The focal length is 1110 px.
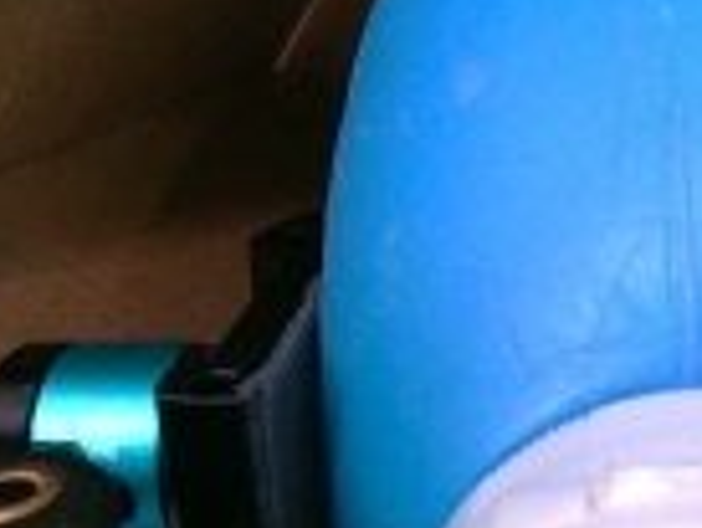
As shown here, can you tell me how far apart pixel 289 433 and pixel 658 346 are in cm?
2.9

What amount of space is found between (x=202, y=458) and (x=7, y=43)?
2.64 inches

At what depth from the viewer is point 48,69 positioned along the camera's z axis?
0.145 metres

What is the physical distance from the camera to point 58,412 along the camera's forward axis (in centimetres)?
8.5

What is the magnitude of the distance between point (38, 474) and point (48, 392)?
1.1cm

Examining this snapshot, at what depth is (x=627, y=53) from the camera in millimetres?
79

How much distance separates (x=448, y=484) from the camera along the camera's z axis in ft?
0.257

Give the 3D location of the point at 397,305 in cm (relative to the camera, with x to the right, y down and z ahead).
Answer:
(0.4, 0.3, 8.5)

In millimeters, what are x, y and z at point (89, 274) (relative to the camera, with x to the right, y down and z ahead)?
(-32, 1, 148)

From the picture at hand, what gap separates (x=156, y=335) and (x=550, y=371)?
0.082 meters

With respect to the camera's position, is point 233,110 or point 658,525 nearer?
point 658,525

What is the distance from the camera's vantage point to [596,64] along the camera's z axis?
8.0 cm

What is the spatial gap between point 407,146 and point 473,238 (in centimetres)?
1.1

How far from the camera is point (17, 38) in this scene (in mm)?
132

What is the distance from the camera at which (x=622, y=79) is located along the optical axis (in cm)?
7.9

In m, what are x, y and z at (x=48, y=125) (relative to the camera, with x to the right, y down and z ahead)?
(-0.038, -0.018, 0.156)

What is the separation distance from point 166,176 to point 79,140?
0.049ft

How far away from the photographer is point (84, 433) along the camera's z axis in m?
0.084

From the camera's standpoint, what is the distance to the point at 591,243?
0.248ft
